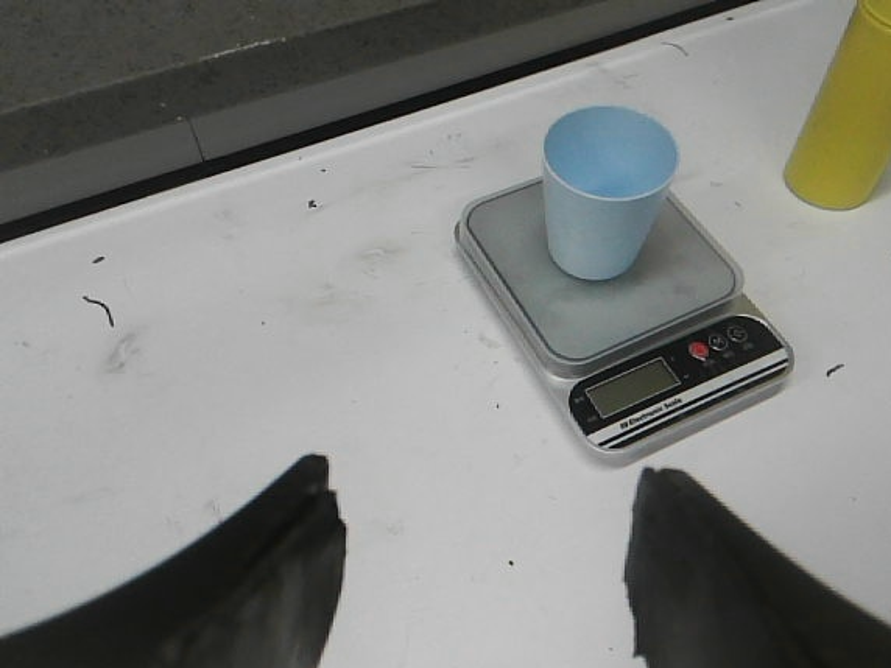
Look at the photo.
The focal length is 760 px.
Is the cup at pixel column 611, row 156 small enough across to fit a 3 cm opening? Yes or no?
no
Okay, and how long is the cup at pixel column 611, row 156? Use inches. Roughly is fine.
4
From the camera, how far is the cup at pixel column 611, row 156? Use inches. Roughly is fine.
18
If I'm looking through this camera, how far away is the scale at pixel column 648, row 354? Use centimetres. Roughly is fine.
46
